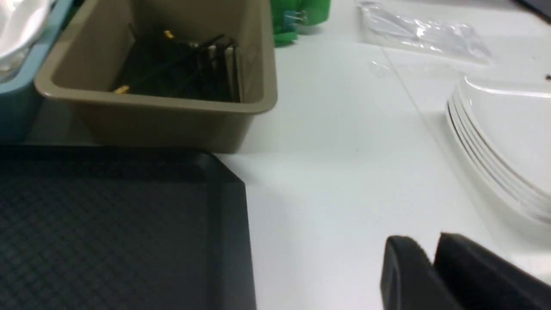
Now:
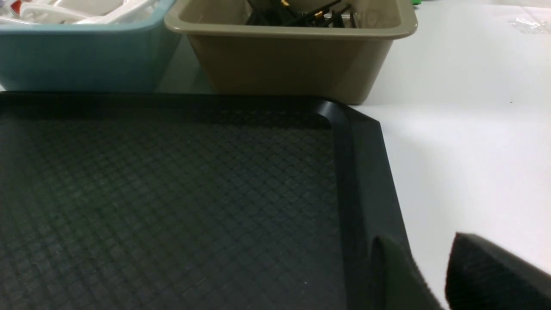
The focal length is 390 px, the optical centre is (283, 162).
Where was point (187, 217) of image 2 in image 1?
[63, 288]
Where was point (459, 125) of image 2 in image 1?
[315, 174]
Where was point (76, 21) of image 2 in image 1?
out of view
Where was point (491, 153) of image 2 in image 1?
[336, 203]
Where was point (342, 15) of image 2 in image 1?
[226, 49]
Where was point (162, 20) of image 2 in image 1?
[32, 82]
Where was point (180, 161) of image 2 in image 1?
[55, 224]
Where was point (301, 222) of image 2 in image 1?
[172, 285]
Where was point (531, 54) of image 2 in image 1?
[380, 99]
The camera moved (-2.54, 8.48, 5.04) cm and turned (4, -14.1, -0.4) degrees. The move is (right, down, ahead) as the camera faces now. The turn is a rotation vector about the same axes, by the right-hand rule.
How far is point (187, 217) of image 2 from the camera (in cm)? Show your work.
In image 1: (63, 288)
Lens distortion: small
Without the rotation = (63, 288) rotated by (-4, 14.1, 0.4) degrees = (172, 304)
Disparity in y = 304 - 217 = 87 px
Pixels from centre = 304 - 162 = 142 px
Depth = (focal length * move down - pixels from centre * move ahead) / disparity = (390 * 8.48 - 142 * 5.04) / 87 = (3307.2 - 715.68) / 87 = 2591.52 / 87 = 29.8 cm
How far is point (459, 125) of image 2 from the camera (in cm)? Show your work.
In image 1: (315, 174)
Lens distortion: small
Without the rotation = (315, 174) rotated by (-4, 14.1, 0.4) degrees = (416, 203)
Disparity in y = 203 - 125 = 78 px
Pixels from centre = 203 - 162 = 41 px
Depth = (focal length * move down - pixels from centre * move ahead) / disparity = (390 * 8.48 - 41 * 5.04) / 78 = (3307.2 - 206.64) / 78 = 3100.56 / 78 = 39.8 cm
